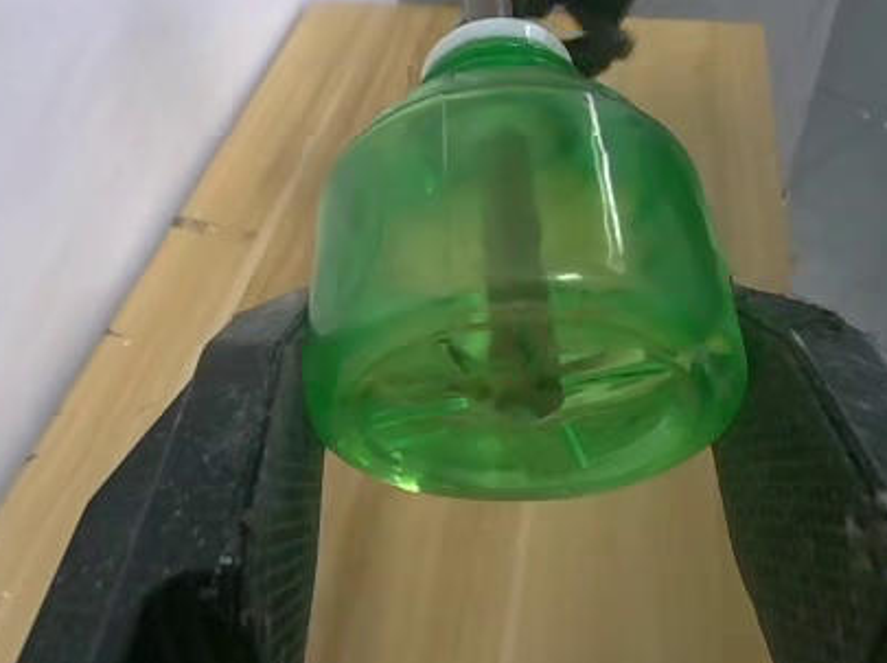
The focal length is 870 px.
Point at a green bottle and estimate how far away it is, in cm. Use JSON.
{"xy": [458, 388], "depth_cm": 8.2}
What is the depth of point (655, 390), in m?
0.08
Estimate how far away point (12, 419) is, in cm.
34.1
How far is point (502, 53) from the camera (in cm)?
10.7
